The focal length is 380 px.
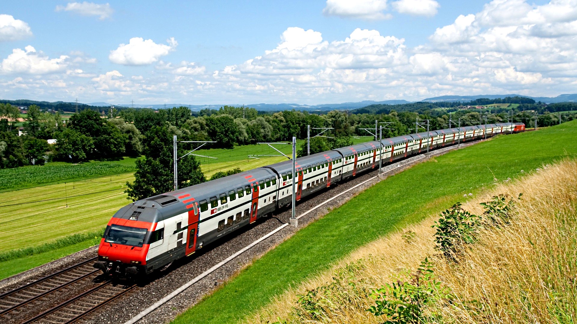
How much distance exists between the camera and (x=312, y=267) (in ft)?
69.9

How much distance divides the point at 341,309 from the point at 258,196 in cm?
2128

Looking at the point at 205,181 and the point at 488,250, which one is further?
the point at 205,181

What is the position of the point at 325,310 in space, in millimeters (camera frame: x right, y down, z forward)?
(1026, 4167, 10664)

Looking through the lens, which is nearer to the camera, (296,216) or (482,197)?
(482,197)

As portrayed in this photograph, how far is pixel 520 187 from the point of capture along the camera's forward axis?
1791 cm

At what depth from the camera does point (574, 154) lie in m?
33.4

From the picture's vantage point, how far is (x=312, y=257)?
76.4ft

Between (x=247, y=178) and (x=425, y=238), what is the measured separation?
1667cm

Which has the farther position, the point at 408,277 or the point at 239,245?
the point at 239,245

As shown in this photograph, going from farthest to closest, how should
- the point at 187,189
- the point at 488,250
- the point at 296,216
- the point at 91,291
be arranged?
the point at 296,216, the point at 187,189, the point at 91,291, the point at 488,250

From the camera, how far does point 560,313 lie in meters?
6.62

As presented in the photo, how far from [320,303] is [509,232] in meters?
5.36

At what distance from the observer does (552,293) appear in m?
6.86

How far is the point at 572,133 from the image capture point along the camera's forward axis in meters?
70.6

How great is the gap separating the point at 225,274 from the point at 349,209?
1629 cm

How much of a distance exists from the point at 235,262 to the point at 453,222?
14.9m

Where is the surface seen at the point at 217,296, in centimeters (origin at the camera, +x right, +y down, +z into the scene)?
(-374, 708, 1998)

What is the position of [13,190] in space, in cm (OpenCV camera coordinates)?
(-4948, 521, 6819)

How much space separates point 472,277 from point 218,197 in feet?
64.1

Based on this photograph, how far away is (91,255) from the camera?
2636 cm

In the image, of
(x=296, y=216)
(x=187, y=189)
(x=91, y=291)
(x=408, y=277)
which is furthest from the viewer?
(x=296, y=216)

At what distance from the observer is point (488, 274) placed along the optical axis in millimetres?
8406
